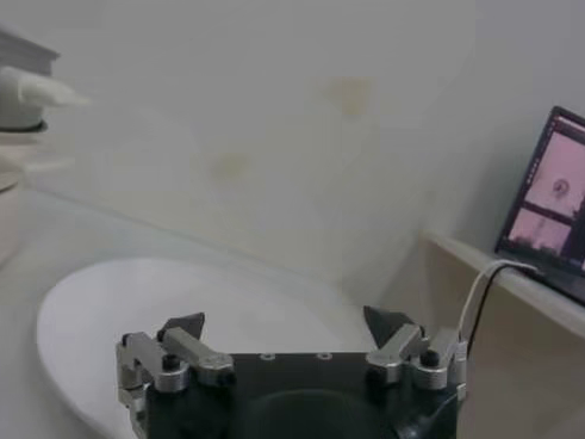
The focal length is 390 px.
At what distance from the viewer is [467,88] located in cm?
70.7

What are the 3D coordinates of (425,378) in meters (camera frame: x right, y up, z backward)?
(0.051, -0.061, -0.151)

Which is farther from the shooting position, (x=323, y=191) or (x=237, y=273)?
(x=323, y=191)

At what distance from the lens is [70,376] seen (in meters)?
0.261

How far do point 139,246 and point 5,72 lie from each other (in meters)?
0.320

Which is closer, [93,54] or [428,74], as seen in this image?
[93,54]

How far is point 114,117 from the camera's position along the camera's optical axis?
629 mm

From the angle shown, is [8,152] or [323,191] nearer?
[8,152]

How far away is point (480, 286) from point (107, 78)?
2.107ft

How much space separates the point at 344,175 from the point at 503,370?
528 mm

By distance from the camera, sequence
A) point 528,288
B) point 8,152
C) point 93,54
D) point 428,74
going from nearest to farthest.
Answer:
point 8,152, point 528,288, point 93,54, point 428,74

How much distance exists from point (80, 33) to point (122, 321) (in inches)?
18.90

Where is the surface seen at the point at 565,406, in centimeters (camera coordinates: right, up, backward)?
(58.5, -40.1, -86.6)

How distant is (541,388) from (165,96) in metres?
0.944

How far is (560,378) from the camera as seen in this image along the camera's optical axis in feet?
2.777

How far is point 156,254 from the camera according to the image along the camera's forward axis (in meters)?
0.561

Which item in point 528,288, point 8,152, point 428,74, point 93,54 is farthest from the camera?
point 428,74

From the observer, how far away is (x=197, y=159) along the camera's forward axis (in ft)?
2.179

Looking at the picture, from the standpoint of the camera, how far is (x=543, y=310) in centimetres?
46.1

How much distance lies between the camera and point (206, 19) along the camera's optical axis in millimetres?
620

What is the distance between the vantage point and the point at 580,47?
2.356ft

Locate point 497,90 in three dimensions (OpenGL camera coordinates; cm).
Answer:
(36.0, 22.7, -71.5)

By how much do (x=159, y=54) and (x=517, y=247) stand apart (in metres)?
0.673
